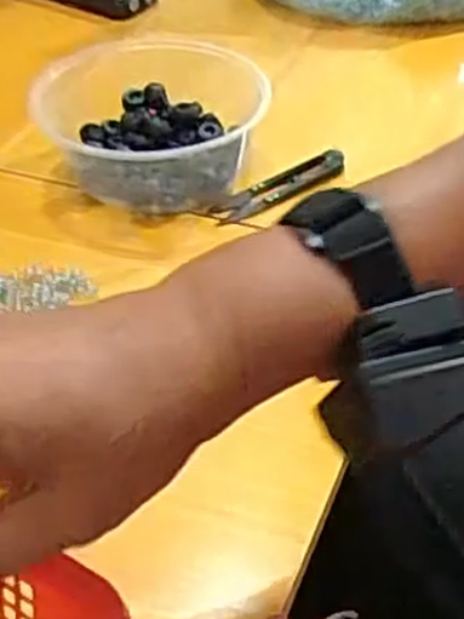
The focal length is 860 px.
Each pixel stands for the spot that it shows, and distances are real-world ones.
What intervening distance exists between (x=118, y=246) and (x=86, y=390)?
299 millimetres

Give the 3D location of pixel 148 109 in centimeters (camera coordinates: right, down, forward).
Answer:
(-5.2, -13.0, 59.7)

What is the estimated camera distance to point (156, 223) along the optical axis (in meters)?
0.550

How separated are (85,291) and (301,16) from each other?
1.225 ft

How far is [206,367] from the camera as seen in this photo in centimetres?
25.1

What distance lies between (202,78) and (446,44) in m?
0.246

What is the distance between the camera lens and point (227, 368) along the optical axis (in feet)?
0.836

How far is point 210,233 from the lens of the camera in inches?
21.32

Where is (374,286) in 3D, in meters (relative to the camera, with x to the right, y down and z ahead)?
(0.045, -0.007, 0.266)

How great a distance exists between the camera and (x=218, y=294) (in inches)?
10.29

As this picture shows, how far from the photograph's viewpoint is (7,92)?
754mm

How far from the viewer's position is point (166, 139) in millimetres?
579

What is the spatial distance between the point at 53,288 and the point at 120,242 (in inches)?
2.28

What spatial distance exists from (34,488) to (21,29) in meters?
0.600

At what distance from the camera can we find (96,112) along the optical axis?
602 millimetres

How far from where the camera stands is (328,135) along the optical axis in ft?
2.757

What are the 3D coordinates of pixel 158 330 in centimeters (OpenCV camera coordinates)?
(-2.1, 0.7, 25.6)
